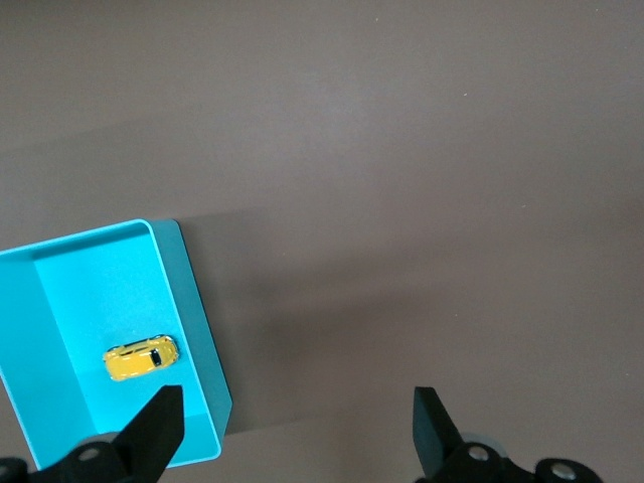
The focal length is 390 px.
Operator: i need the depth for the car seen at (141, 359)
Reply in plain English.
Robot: 546 mm.
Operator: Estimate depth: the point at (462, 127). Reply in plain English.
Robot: 524 mm, roughly.
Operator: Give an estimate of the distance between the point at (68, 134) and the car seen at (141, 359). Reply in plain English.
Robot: My estimate is 327 mm.
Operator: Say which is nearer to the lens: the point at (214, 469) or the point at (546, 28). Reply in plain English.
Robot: The point at (546, 28) is closest.
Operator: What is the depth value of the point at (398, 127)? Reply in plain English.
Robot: Approximately 525 mm.
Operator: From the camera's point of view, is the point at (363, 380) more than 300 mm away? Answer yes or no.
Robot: Yes
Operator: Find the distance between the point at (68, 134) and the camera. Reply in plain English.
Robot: Roughly 529 mm.
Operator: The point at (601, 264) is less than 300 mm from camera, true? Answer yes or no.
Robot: No
